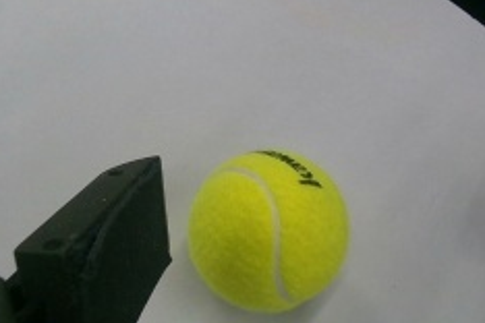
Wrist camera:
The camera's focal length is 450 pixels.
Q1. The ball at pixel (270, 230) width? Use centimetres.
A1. 6.1 cm

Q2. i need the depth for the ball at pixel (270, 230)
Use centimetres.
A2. 15.9 cm

